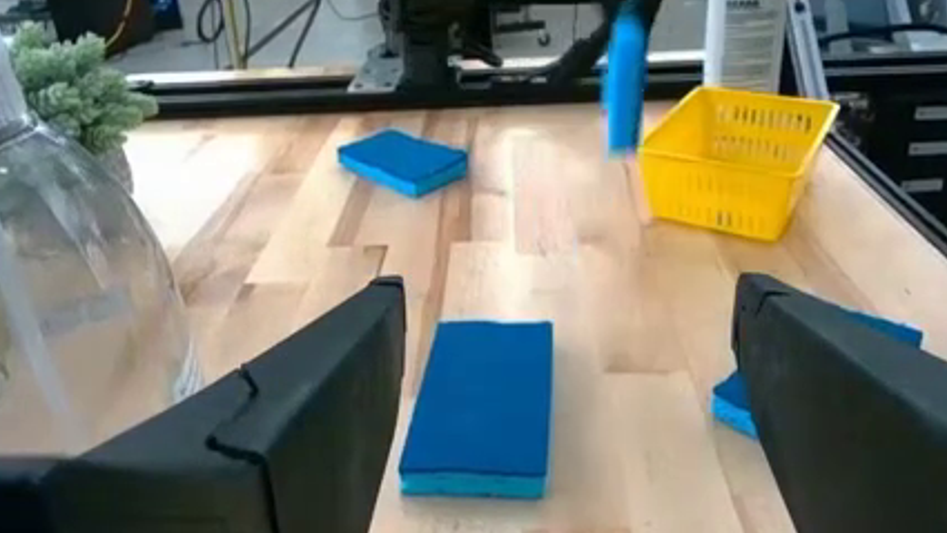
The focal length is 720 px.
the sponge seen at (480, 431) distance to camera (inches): 13
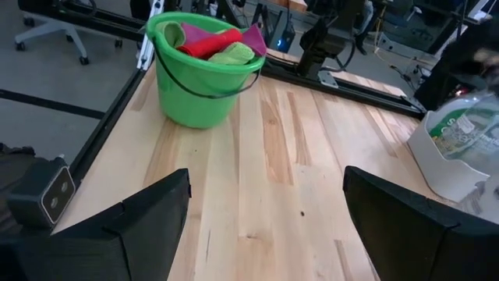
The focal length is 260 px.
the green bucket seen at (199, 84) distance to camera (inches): 13
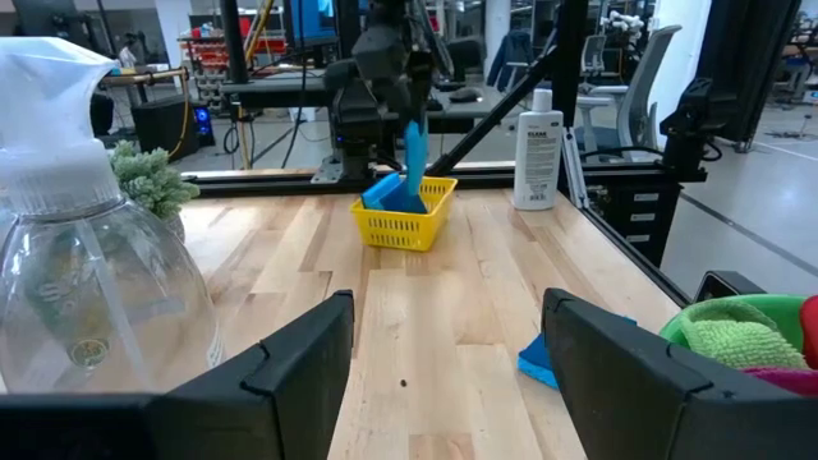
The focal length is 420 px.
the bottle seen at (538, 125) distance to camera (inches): 24
